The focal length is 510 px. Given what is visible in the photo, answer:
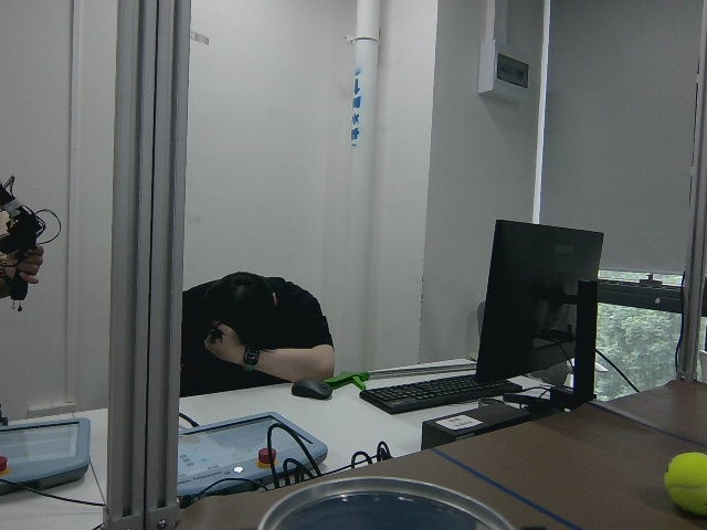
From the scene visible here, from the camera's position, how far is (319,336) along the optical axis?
147.2 cm

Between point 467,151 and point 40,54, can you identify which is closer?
point 40,54

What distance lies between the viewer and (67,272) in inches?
83.58

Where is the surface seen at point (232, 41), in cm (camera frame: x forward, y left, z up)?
(241.3, 56.9, 106.4)

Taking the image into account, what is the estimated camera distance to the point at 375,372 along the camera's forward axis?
1.484m

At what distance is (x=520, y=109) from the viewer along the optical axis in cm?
266.3

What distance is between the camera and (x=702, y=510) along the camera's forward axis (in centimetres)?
56.8

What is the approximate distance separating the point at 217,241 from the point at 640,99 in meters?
2.092

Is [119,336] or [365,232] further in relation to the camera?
[365,232]

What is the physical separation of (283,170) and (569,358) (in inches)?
69.88

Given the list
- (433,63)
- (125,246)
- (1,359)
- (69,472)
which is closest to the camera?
(125,246)

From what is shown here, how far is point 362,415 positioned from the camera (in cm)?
115.2

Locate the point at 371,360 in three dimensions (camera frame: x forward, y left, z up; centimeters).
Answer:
(260.5, -9.3, -47.5)

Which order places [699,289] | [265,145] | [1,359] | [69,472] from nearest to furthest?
[69,472] < [699,289] < [1,359] < [265,145]

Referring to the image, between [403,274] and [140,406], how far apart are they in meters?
2.007

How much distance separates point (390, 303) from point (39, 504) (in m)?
1.902

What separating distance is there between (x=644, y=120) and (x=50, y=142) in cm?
260.0

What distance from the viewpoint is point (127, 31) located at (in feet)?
1.542

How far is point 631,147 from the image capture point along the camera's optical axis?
241.8 centimetres

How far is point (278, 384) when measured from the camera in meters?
1.355

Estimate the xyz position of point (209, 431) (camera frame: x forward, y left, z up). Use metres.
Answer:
(0.960, 0.270, -0.308)

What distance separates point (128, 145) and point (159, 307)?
15.6 centimetres

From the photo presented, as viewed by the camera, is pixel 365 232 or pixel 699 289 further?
pixel 365 232
